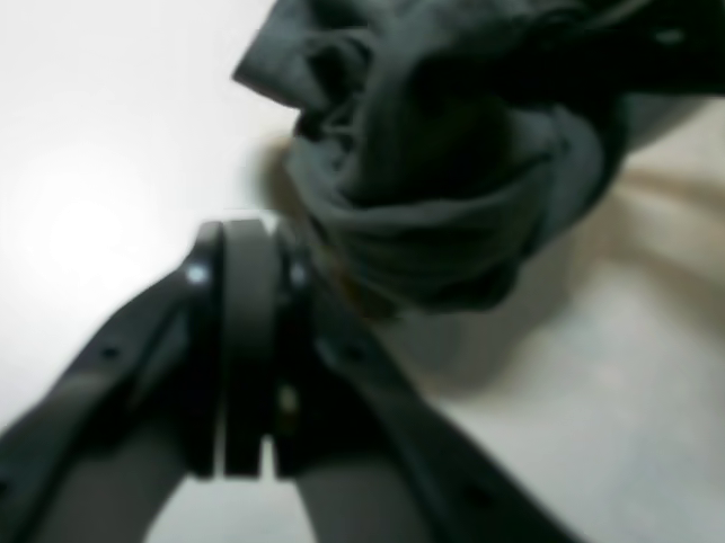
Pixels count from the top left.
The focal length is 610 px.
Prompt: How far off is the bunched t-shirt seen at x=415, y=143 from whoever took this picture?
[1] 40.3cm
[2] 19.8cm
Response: 2

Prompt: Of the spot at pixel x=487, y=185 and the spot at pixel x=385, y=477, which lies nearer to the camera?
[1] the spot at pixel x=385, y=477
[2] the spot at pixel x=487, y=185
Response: 1

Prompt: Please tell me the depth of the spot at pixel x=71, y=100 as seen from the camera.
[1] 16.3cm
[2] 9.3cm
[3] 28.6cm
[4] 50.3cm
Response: 3

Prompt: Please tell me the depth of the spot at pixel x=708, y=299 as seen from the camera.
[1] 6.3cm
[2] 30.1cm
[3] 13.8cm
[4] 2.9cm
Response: 2

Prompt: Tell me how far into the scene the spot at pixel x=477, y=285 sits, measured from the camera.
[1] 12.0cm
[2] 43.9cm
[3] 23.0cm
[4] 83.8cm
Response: 3

